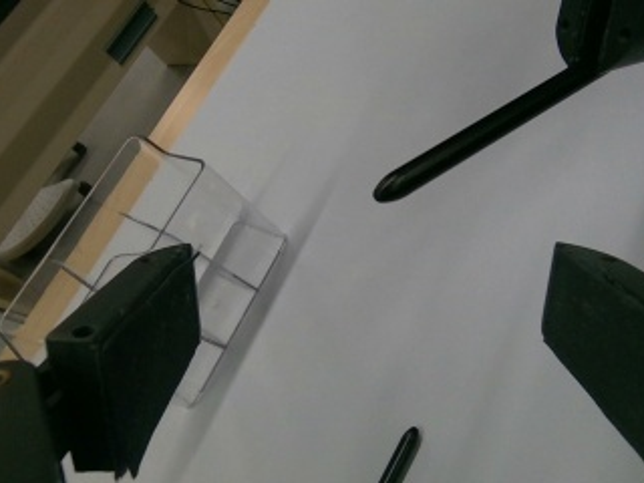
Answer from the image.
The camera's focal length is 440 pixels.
Say which is nearer to the lens: point <496, 316> or point <204, 113>. Answer: point <496, 316>
distance from point <486, 139> to point <546, 21>? Answer: 22.5 centimeters
Estimate the distance from the camera to point <228, 250>. Answer: 25.8 centimeters
What distance separates point <546, 21> from the camera? Answer: 27.8 centimeters
the depth at point <310, 443>? Answer: 22.3 centimeters
From the camera, how far is point <486, 139>? Answer: 11.4 centimeters
Depth to point <316, 31>, please. Answer: 40.5 centimeters
